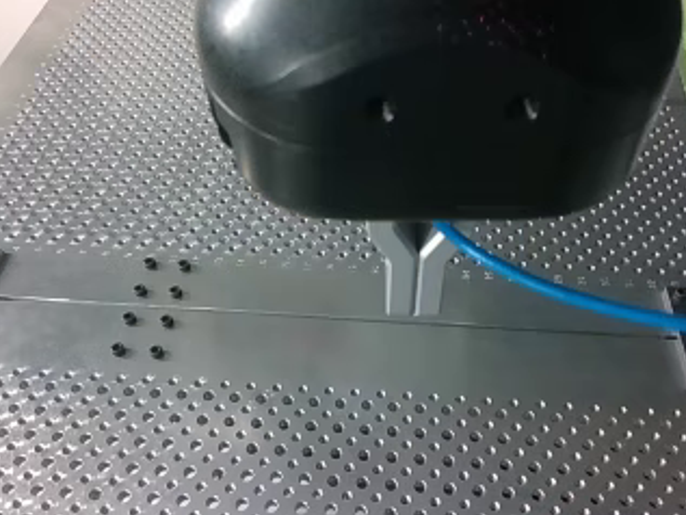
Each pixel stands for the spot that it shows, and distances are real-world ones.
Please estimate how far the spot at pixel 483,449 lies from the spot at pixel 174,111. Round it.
Roughly 49 cm in a straight line.
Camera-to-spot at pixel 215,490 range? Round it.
I'd estimate 45 cm.
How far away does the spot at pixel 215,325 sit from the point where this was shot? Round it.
Maybe 54 cm.
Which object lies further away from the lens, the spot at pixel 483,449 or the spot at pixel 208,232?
That would be the spot at pixel 208,232.
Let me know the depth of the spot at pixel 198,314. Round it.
Looks like 55 cm.
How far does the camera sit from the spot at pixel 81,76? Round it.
Estimated at 78 cm.
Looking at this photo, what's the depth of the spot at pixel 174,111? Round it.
Somewhere near 74 cm.
